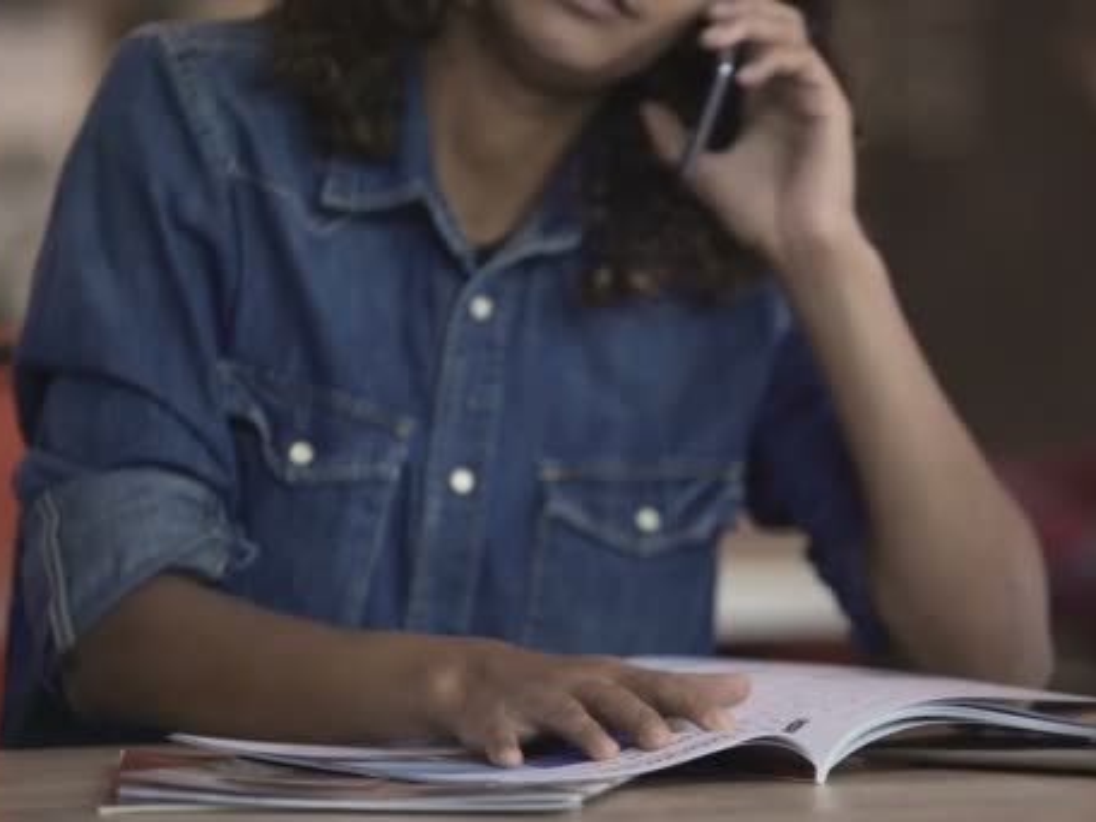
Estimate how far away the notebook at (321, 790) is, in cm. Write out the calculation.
Edges: (110, 784), (620, 784)
Actual size ≈ 20.6 cm
Apparent size = 620 − 110 = 510 px
Focal length ≈ 4580 px
Distance = focal length × actual size / apparent size = 4580 × 20.6 / 510 = 185.0 cm
